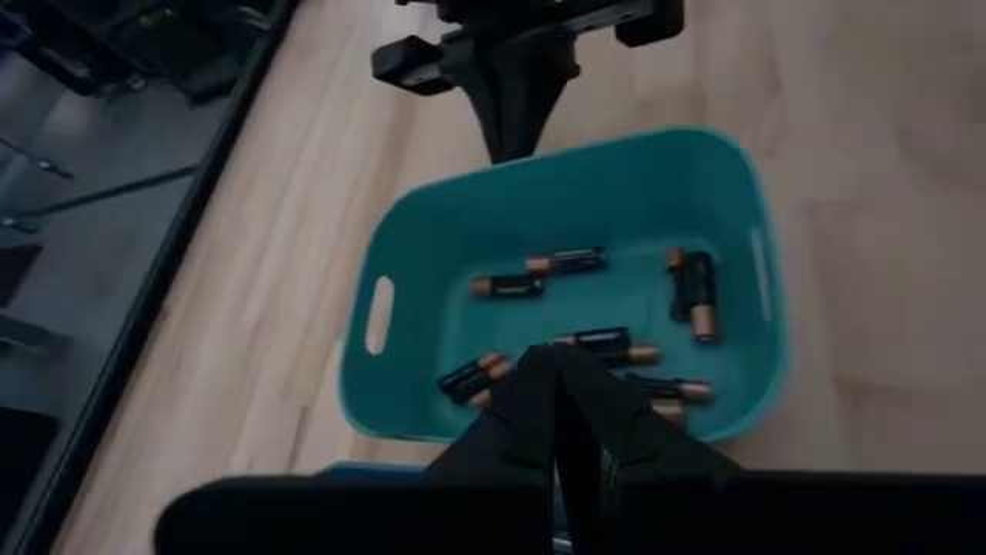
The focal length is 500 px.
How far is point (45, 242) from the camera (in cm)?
287.5
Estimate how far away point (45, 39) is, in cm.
309.2
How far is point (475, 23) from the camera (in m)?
0.28
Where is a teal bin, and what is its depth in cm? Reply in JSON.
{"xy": [641, 193], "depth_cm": 27.1}
